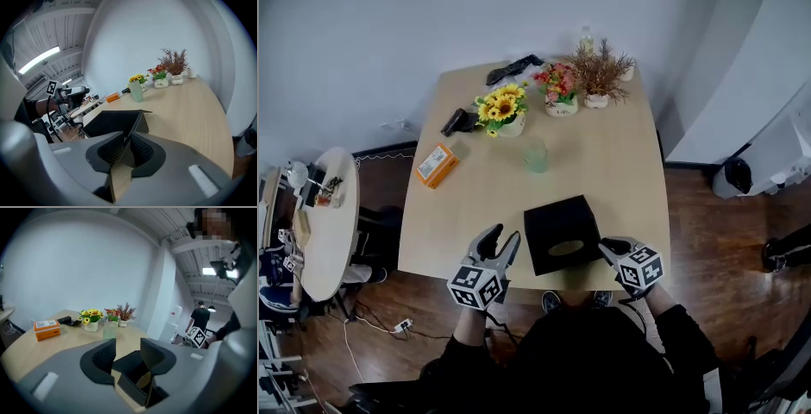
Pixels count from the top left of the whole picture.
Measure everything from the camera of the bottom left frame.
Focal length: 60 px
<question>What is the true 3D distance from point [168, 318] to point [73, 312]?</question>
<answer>193.4 cm.</answer>
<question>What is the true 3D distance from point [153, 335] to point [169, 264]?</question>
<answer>158.4 cm.</answer>
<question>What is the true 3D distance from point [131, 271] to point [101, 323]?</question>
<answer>94.2 cm.</answer>
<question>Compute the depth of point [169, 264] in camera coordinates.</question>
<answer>100.5 cm.</answer>
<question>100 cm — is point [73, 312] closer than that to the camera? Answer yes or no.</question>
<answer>Yes.</answer>
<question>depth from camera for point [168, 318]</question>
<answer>141.4 cm.</answer>
